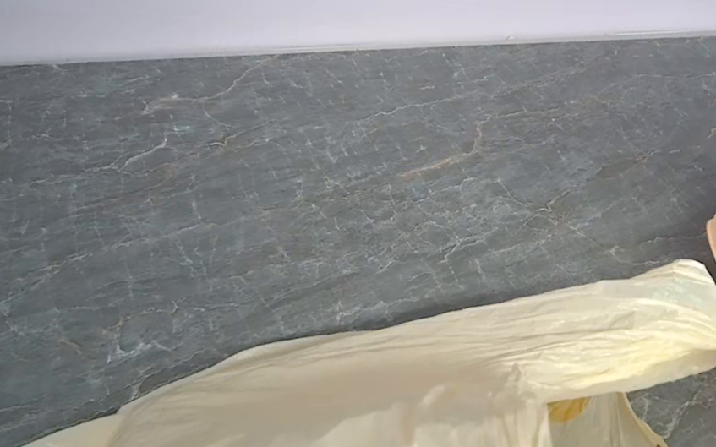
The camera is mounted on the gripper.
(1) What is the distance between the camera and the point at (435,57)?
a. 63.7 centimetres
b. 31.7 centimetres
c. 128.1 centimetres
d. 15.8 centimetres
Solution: a.
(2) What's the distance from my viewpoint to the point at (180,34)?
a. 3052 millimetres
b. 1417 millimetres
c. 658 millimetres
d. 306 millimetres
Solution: c.
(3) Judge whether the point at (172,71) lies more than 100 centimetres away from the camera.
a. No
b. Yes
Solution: a.
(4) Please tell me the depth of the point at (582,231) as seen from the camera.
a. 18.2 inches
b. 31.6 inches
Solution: a.
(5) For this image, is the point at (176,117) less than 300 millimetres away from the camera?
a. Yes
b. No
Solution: b.
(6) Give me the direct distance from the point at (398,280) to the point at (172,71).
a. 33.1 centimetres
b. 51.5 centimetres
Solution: a.
